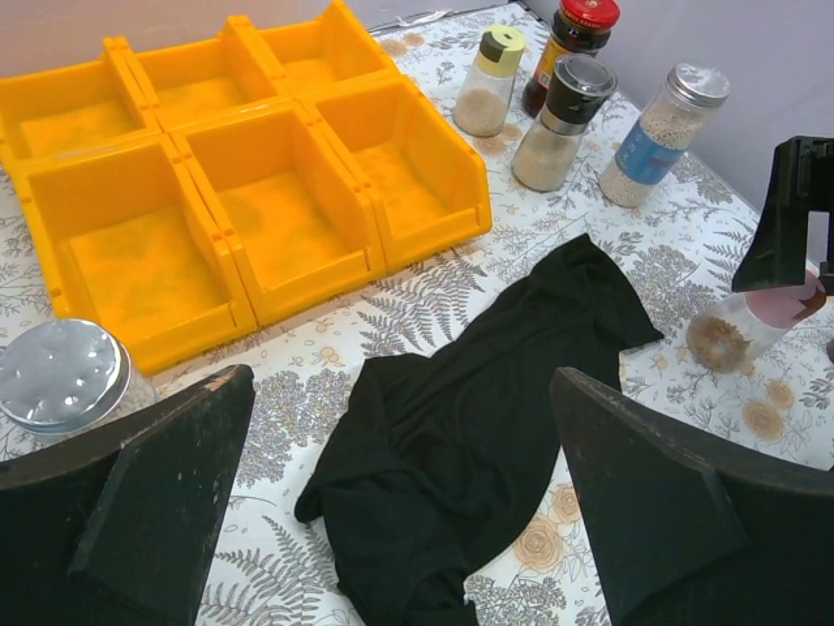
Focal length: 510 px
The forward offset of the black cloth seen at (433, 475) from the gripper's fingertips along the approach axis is 2.6 in.
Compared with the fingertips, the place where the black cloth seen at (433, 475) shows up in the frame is lower.
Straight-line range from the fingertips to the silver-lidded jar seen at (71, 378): 7.4 in.
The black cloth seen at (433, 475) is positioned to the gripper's right.
